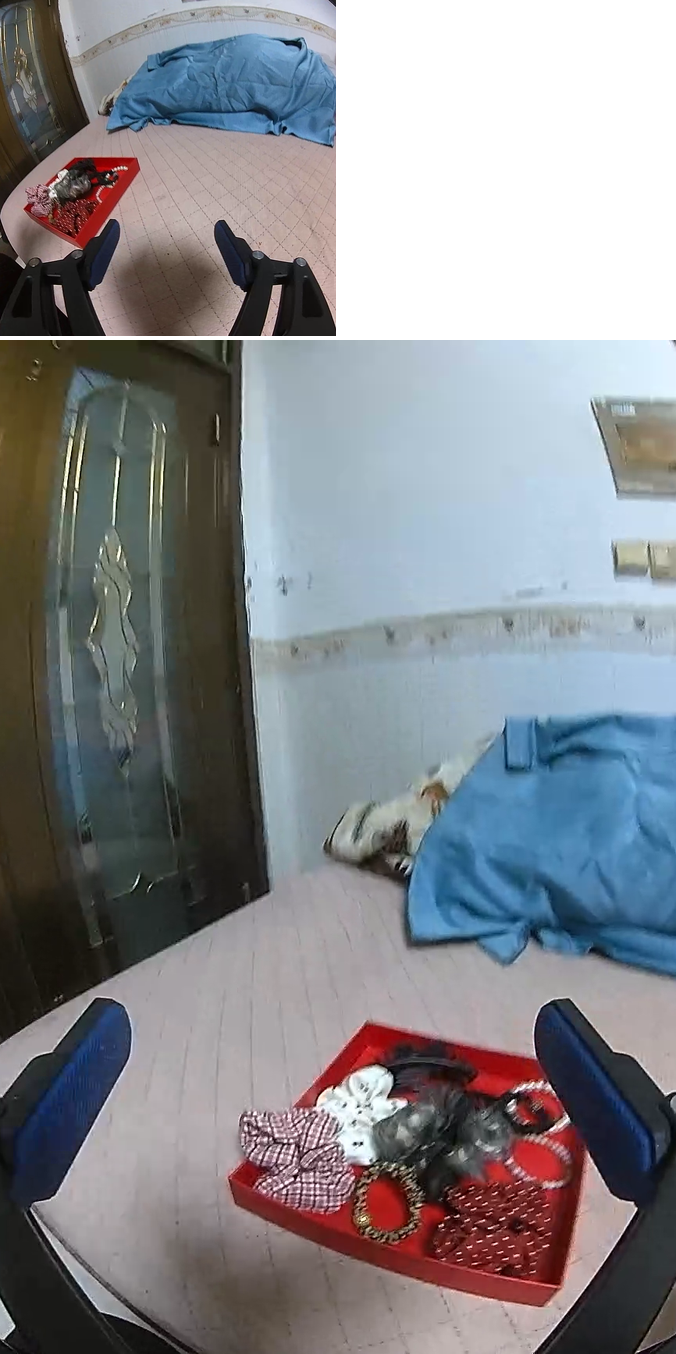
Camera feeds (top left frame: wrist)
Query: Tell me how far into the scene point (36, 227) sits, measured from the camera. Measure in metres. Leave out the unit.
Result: 0.270
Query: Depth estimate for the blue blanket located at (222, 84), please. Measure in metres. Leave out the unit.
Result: 0.489
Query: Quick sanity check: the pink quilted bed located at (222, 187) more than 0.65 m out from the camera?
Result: no
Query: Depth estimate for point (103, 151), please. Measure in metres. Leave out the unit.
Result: 0.526
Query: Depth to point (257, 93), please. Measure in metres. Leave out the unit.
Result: 0.446
